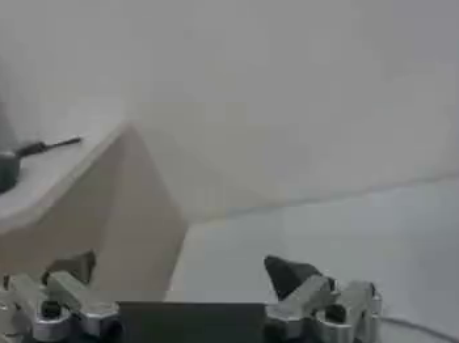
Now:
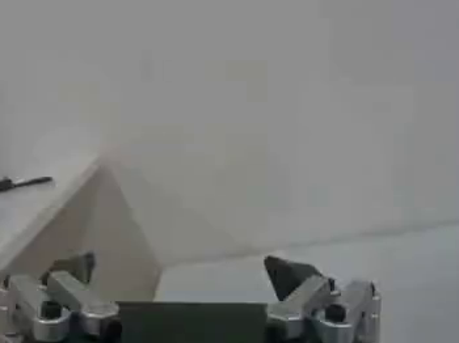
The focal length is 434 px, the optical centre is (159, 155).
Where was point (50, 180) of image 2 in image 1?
[79, 141]
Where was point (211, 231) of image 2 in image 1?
[234, 188]
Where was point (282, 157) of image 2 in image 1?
[302, 115]
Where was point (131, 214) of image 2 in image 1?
[157, 174]
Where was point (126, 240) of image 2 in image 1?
[153, 199]
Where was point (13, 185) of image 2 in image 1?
[46, 147]
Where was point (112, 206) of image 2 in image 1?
[138, 167]
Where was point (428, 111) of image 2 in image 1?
[449, 64]
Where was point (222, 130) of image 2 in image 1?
[242, 90]
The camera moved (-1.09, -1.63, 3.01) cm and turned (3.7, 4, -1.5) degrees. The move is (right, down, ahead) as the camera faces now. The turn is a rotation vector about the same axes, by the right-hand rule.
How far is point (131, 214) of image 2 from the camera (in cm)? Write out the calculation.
In image 1: (157, 174)
Lens distortion: small
With the camera's turn undone = (157, 174) rotated by (-3.7, -4, 1.5) degrees = (126, 202)
Disparity in y = 202 - 214 = -12 px
Pixels from centre = 202 - 155 = 47 px
Depth = (focal length * move down - pixels from centre * move ahead) / disparity = (434 * (-1.63) - 47 * 3.01) / (-12) = (-707.42 - 141.47) / (-12) = -848.89 / (-12) = 70.7 cm
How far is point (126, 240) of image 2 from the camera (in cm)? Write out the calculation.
In image 1: (153, 199)
Lens distortion: small
With the camera's turn undone = (153, 199) rotated by (-3.7, -4, 1.5) degrees = (121, 227)
Disparity in y = 227 - 240 = -13 px
Pixels from centre = 227 - 155 = 72 px
Depth = (focal length * move down - pixels from centre * move ahead) / disparity = (434 * (-1.63) - 72 * 3.01) / (-13) = (-707.42 - 216.72) / (-13) = -924.14 / (-13) = 71.1 cm
